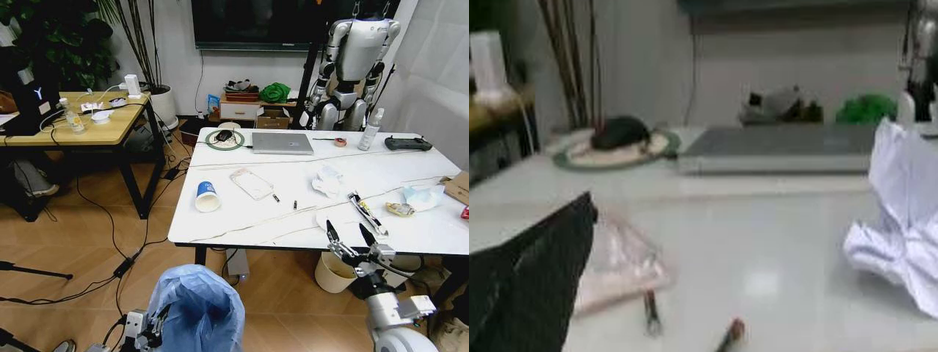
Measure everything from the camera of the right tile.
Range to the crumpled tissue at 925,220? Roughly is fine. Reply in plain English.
417 millimeters, roughly.

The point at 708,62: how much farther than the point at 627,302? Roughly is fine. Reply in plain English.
Depth difference is 2194 millimeters.

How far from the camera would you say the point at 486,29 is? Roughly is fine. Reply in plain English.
I'd estimate 2671 millimeters.

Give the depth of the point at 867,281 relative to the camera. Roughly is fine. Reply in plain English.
About 401 millimeters.

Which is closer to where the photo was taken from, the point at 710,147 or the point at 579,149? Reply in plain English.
The point at 710,147 is closer.

